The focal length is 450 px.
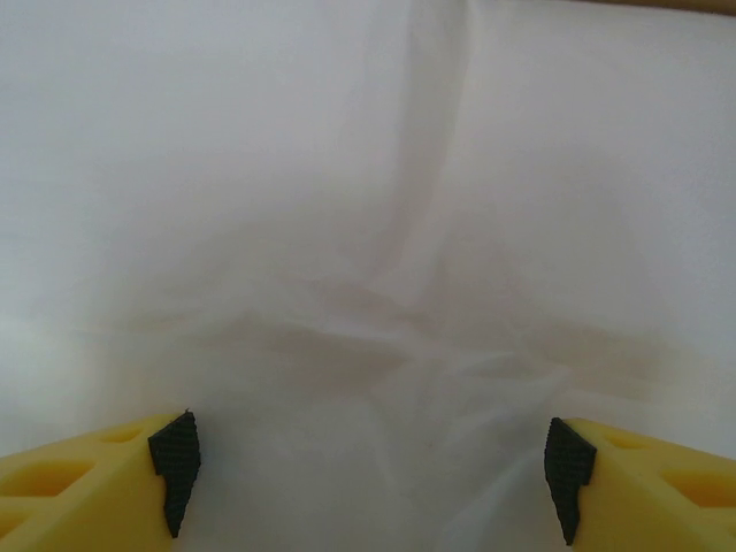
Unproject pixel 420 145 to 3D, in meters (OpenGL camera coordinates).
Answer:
(0.012, 0.029, -0.100)

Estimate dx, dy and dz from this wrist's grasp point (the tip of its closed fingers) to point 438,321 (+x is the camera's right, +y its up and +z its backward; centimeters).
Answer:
(1.4, 2.4, -0.1)

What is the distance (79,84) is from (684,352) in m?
0.142

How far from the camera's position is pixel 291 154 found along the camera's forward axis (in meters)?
0.096

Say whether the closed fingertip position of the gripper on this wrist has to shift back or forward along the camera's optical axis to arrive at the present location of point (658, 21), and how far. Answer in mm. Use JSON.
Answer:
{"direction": "forward", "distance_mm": 19}

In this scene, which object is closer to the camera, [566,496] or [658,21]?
[566,496]

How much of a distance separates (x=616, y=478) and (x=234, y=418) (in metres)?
0.067

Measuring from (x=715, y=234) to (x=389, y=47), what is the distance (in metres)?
0.084

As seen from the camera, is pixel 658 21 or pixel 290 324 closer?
pixel 290 324

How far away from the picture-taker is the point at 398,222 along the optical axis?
96mm

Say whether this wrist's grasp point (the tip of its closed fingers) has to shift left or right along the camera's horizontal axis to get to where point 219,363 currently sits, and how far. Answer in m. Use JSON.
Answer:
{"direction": "left", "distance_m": 0.030}

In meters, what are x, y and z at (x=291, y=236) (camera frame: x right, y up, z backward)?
(-0.015, 0.008, -0.093)

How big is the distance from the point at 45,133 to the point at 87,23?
0.087 feet

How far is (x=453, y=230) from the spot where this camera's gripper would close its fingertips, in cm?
4.7

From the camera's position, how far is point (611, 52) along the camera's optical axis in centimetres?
11.0

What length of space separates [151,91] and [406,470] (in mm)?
95

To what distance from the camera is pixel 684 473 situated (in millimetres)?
69

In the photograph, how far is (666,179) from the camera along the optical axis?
0.103 m

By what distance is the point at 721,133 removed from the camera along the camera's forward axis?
0.105 metres

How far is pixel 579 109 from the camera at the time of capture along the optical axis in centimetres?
10.7

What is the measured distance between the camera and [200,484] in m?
0.086

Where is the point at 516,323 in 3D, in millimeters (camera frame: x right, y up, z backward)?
(32, -10, -96)

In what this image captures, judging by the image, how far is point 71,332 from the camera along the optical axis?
0.289 ft

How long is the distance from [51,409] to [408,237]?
0.255 ft
